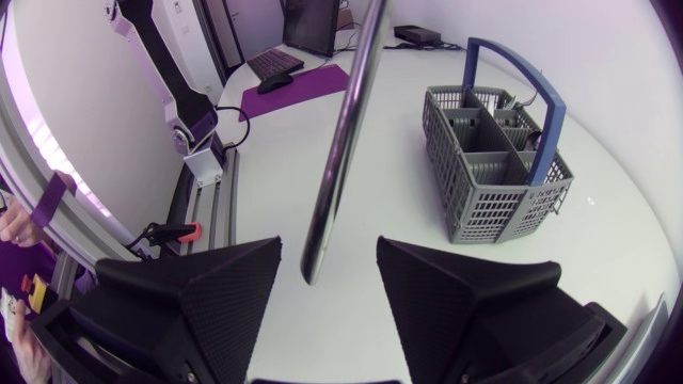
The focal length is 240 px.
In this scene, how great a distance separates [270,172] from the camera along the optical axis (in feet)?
1.472

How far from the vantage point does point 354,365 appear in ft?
0.666

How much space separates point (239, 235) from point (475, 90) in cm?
44.4

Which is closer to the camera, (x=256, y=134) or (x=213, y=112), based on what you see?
(x=213, y=112)

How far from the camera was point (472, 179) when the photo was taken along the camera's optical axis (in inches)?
8.15

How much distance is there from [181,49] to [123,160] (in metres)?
1.665

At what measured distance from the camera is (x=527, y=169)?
219mm

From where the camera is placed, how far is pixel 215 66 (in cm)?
236.3

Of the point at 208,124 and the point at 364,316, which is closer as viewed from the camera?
the point at 364,316

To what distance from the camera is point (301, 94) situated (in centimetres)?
67.1

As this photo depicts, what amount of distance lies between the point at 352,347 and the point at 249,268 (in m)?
0.212

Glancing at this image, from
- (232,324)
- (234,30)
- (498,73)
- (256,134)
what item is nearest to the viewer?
(232,324)

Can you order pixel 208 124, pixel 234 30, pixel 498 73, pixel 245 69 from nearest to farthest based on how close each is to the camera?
pixel 208 124 → pixel 498 73 → pixel 245 69 → pixel 234 30

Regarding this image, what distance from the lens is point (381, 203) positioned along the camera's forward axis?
353 mm

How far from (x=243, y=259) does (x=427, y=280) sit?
61 mm

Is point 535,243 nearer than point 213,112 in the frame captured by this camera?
Yes

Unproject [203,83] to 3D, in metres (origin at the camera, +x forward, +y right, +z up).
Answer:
(2.421, -1.517, 1.135)

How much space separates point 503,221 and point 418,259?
231 mm

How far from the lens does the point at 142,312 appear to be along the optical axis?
3.8cm

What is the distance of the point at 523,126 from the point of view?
26.9 cm

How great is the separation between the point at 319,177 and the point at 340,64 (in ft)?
1.915

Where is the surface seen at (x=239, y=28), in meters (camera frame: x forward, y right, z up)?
(3.472, -1.634, 2.689)

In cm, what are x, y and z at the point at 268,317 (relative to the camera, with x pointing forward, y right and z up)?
(25.7, -7.8, -17.0)
